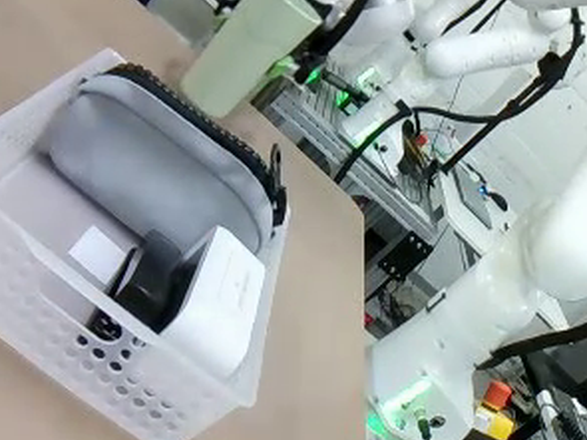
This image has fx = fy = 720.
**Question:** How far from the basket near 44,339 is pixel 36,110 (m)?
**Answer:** 0.182 m

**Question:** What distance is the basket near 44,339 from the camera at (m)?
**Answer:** 0.418 m

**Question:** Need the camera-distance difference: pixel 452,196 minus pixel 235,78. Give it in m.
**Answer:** 1.707 m

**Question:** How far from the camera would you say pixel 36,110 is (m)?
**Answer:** 0.511 m

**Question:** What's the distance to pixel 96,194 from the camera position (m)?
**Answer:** 0.574 m

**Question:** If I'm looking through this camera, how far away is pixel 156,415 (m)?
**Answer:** 0.428 m

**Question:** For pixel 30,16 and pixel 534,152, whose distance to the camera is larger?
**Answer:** Pixel 534,152

